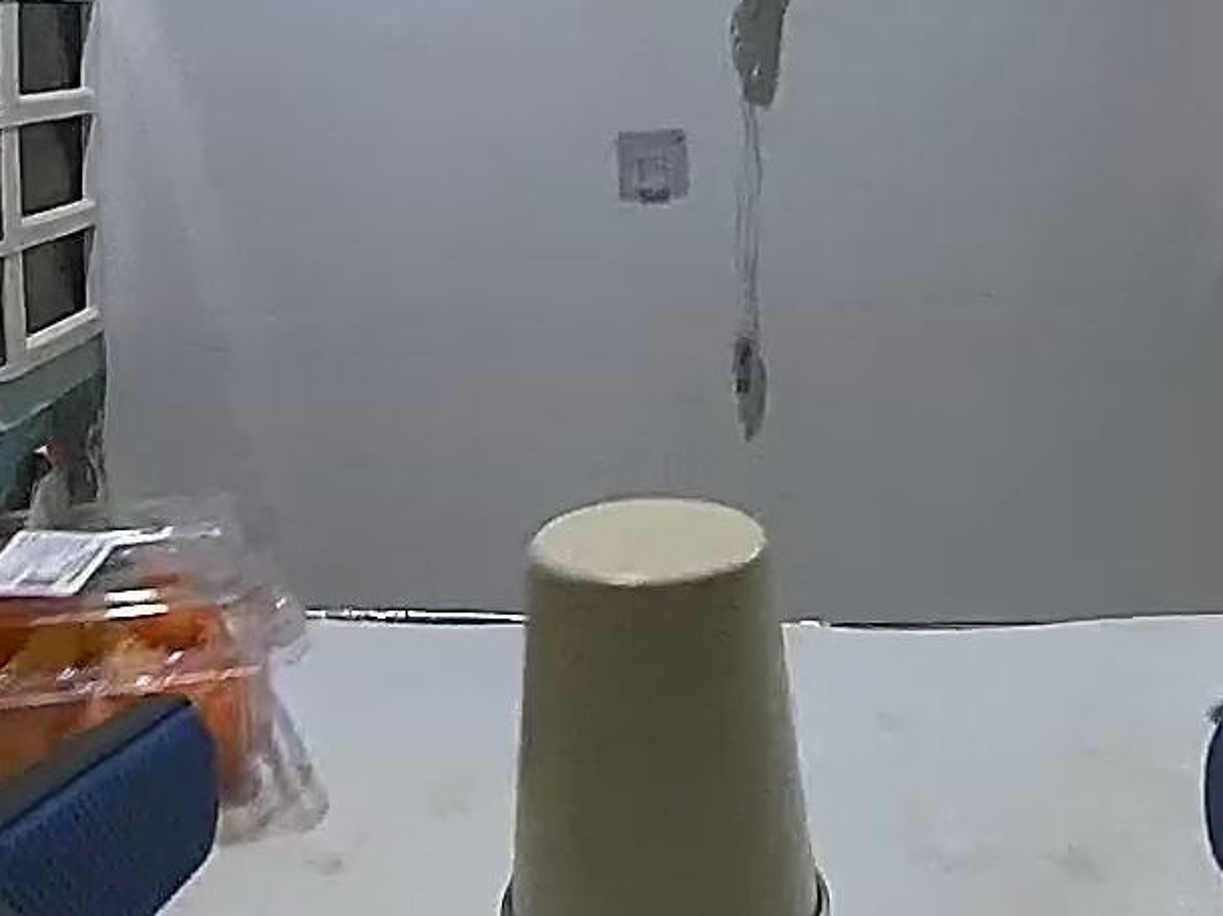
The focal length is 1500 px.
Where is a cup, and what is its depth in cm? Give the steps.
Location: (665, 900)
Opposite edges: (519, 794), (802, 794)
Apparent size = 802 - 519 = 283 px
Actual size ~ 6.6 cm
Distance = focal length * actual size / apparent size = 1500 * 6.6 / 283 = 35.0 cm
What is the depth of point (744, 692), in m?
0.330
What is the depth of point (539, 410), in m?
1.211
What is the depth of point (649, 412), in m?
1.210
